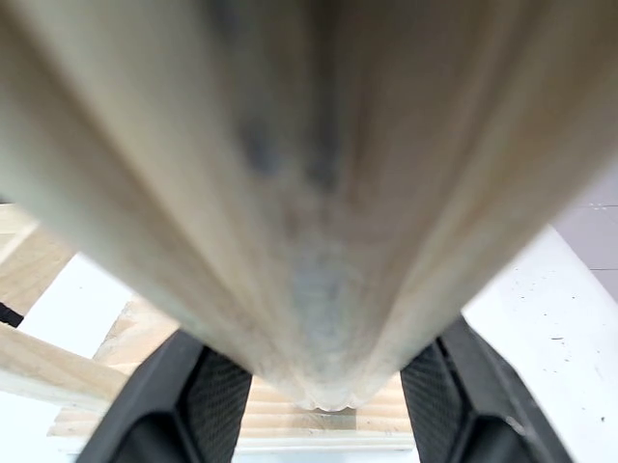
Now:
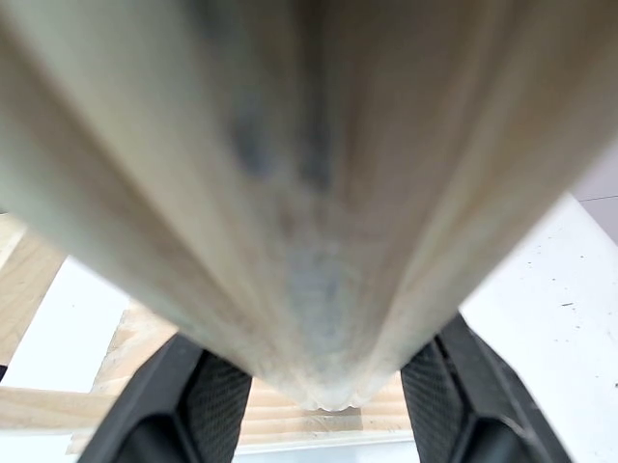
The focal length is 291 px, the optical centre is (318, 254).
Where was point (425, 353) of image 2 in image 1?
on the gripper
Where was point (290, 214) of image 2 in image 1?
moved
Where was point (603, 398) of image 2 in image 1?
[589, 430]
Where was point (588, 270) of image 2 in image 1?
[578, 310]
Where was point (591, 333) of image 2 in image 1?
[579, 367]
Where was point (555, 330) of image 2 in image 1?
[545, 360]
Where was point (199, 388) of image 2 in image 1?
on the gripper
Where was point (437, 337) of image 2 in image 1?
on the gripper
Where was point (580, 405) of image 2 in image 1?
[567, 434]
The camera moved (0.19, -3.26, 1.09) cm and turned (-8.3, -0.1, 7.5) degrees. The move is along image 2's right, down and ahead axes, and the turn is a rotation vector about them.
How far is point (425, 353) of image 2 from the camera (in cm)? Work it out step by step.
In image 1: it moves with the camera, so can't triangulate
Depth by eye: about 6.8 cm
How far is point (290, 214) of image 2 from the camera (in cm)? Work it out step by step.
In image 1: it moved, so can't triangulate
Depth by eye: about 4.3 cm
